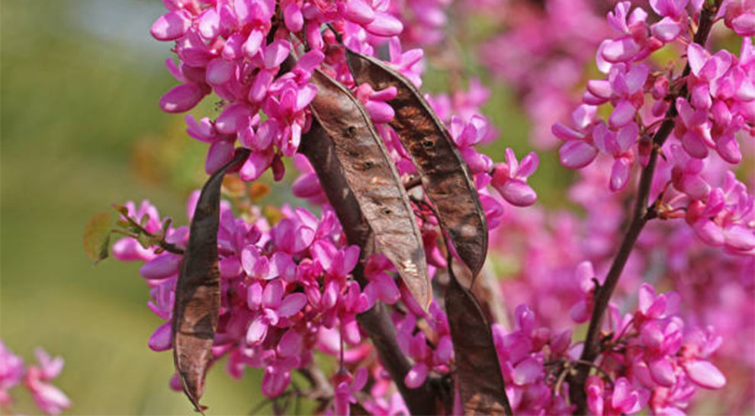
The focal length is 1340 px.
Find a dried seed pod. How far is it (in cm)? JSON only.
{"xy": [199, 290], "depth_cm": 40.2}
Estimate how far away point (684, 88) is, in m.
0.411
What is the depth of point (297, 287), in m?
0.422
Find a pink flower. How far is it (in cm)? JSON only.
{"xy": [515, 179], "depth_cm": 43.1}
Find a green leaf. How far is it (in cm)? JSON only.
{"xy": [97, 236], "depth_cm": 44.5}
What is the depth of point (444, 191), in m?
0.407
